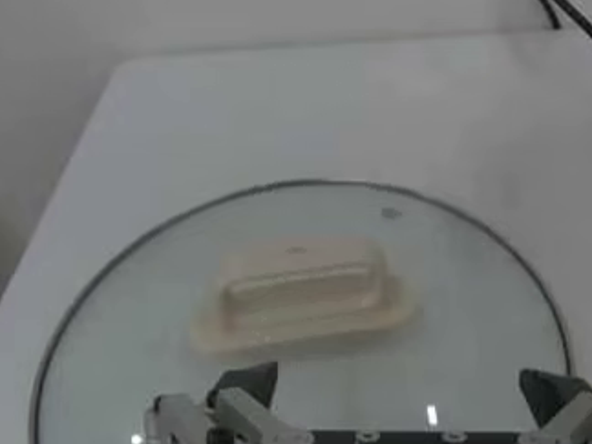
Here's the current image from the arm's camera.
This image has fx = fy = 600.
The photo places the surface at (364, 125) at a depth of 48.4 cm.
Between the surface at (101, 355) and the cream handle at (300, 291), the more distant from the lens is the surface at (101, 355).
Measured from the camera, the farther of the surface at (497, 258) and the surface at (357, 402) is the surface at (497, 258).
The distance between the lens and the surface at (437, 181) is 42.3 cm.
The depth of the surface at (474, 148) is 44.7 cm.
Measured point to point, the surface at (466, 386) and the cream handle at (300, 291) are 9.7 cm apart.
As the crow flies, the surface at (497, 258) to the surface at (357, 402) is 12.8 cm.
